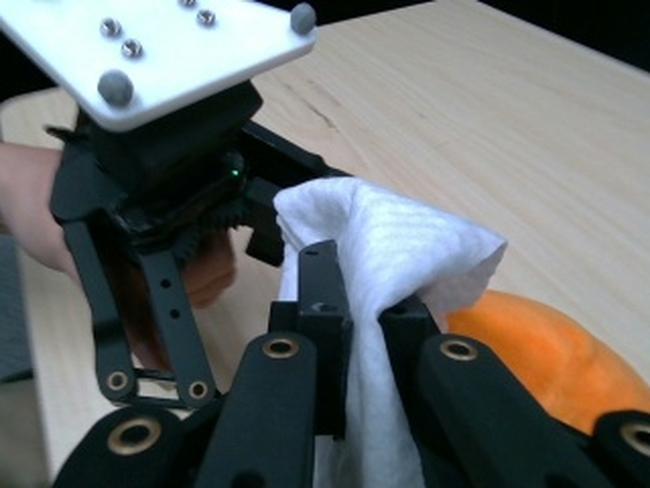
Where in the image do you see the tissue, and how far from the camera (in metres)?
(386,234), 0.091 metres

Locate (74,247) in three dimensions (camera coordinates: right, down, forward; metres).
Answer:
(-0.078, 0.001, 0.132)

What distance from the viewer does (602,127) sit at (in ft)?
1.317

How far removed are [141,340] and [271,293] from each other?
0.378 feet

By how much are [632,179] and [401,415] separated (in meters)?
0.365

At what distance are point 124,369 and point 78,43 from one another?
0.087 metres

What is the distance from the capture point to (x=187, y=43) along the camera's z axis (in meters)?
0.115

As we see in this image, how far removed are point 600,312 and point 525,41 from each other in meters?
0.383

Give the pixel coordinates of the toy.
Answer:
[549, 352]

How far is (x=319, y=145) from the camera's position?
373 millimetres

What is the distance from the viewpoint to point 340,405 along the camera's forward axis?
3.04 inches

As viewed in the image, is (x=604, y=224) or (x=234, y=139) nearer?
(x=234, y=139)

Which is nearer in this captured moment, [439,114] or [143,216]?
[143,216]

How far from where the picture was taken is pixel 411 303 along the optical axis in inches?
3.27

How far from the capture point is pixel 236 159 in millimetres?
158

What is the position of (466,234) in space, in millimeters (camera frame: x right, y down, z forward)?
(29, -2, 95)

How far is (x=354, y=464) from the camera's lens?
0.076m

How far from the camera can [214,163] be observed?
15.5 cm

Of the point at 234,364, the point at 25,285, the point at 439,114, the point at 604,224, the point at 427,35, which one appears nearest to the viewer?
the point at 234,364
